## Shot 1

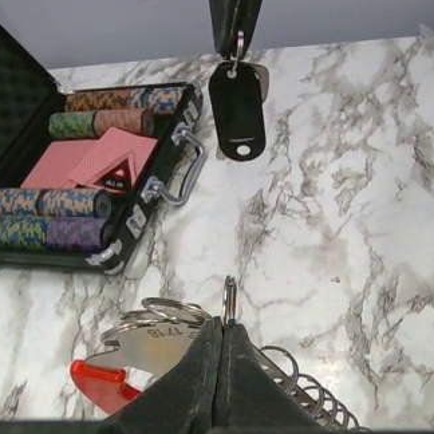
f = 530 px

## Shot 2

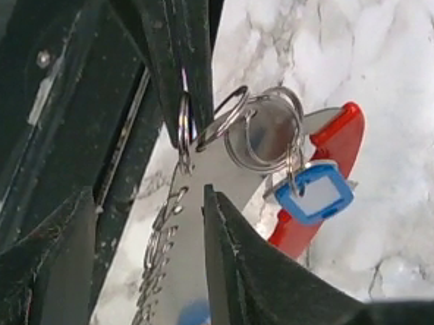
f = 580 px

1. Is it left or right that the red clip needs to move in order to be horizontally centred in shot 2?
left
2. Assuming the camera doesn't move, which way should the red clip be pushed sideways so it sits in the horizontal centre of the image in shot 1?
right
